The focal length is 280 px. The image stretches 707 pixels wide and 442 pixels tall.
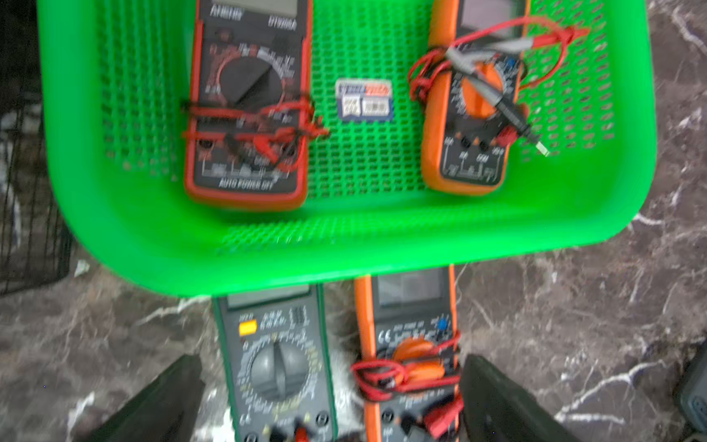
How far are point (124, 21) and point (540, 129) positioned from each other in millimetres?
331

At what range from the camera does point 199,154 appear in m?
0.178

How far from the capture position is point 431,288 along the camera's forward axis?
9.07 inches

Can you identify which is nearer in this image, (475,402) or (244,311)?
(475,402)

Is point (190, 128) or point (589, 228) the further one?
point (589, 228)

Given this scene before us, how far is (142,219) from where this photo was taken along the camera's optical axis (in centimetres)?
13.9

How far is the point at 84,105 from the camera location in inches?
4.78

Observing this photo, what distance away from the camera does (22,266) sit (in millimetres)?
182

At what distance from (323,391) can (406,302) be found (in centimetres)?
9.3

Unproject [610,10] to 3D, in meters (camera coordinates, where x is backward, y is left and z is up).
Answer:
(-0.216, -0.187, 0.145)

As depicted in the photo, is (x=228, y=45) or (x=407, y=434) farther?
(x=407, y=434)

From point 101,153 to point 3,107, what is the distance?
5.82 inches

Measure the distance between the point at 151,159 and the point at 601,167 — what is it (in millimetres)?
327

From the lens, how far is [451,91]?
0.233m

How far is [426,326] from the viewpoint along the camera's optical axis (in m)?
0.228

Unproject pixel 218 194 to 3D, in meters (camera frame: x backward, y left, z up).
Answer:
(-0.180, 0.093, 0.017)

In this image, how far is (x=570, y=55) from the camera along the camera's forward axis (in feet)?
0.793

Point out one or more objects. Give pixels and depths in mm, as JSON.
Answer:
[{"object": "orange multimeter", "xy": [470, 90], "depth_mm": 238}, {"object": "red-black multimeter", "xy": [248, 92], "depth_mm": 187}]
